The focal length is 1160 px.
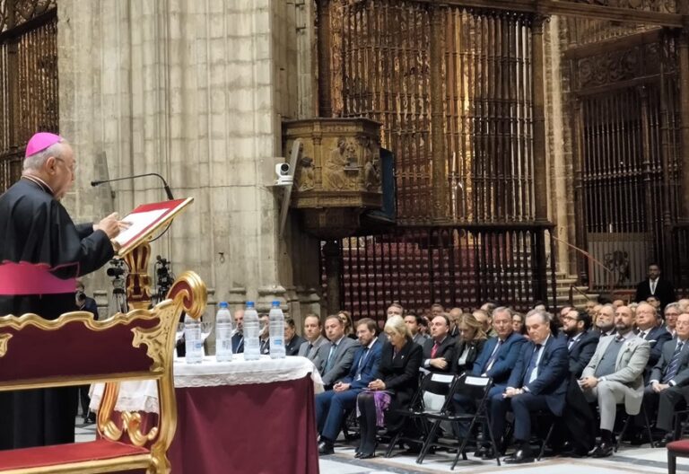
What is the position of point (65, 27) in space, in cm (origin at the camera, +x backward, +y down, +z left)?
(-1647, -298, 398)

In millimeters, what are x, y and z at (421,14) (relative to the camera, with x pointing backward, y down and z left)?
(-17000, -3262, -1127)

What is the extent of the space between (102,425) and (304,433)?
4.66 feet

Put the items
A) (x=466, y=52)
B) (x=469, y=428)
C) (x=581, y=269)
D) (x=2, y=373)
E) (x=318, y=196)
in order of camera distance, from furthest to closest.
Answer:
1. (x=581, y=269)
2. (x=466, y=52)
3. (x=318, y=196)
4. (x=469, y=428)
5. (x=2, y=373)

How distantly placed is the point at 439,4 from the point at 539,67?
6.44ft

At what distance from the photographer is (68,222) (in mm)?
5258

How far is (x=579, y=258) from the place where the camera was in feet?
72.2

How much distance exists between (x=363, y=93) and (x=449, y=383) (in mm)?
7075

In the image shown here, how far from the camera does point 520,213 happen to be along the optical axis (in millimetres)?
17812

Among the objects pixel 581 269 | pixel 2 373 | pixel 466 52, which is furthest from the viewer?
pixel 581 269

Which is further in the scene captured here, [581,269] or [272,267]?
[581,269]

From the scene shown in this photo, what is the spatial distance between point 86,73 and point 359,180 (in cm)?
443

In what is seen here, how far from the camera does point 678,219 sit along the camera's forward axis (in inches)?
800

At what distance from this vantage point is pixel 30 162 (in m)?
5.50

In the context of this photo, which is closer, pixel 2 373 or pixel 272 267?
pixel 2 373

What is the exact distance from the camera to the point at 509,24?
58.7ft

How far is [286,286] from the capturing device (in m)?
14.9

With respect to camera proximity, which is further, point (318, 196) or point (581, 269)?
point (581, 269)

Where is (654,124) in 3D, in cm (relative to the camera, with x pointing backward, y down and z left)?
(-2125, -207, -569)

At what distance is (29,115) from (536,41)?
8039 millimetres

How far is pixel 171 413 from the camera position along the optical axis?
514cm

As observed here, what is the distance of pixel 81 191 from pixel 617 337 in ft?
26.5

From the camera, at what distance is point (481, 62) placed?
1744 centimetres
